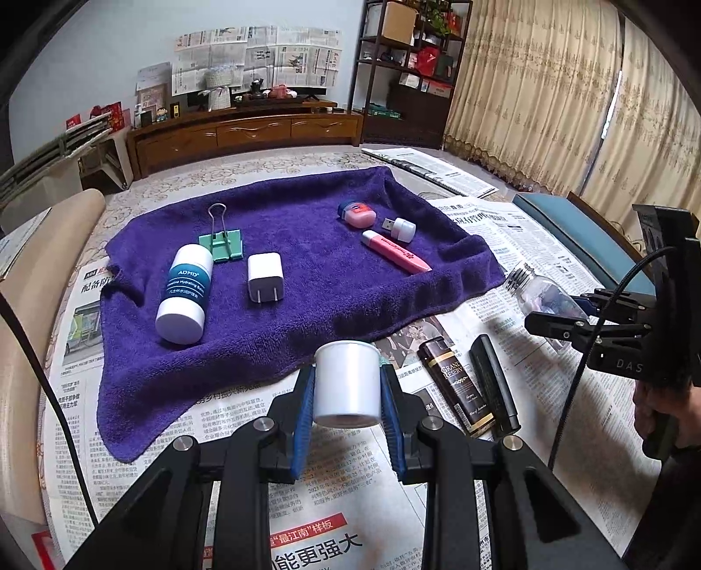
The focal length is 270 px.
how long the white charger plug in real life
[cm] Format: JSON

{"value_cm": 3.8}

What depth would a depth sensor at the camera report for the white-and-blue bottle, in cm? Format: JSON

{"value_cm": 15.8}

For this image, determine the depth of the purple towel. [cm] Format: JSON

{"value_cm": 21.9}

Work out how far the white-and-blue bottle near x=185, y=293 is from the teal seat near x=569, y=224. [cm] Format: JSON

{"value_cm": 107.0}

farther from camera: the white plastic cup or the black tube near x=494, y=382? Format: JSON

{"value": "black tube"}

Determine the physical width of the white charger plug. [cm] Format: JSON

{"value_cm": 2.6}

